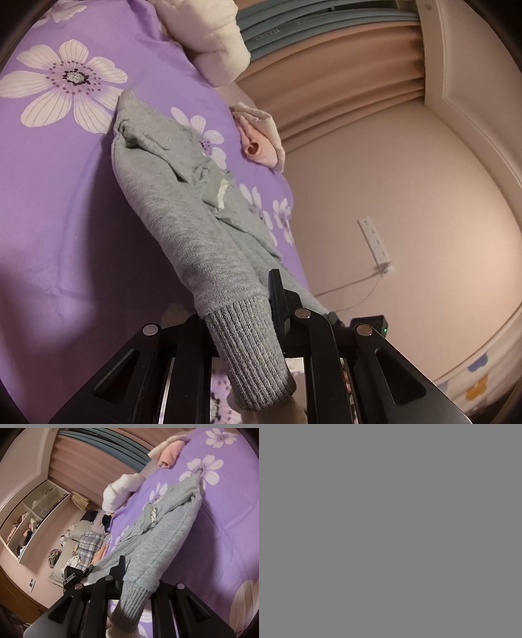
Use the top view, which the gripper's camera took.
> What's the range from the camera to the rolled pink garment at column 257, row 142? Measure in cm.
65.1cm.
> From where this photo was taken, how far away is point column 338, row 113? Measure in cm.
147.1cm.
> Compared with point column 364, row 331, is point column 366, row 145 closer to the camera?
No.
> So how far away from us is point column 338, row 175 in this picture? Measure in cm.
147.4cm.
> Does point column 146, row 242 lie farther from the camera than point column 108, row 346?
Yes.
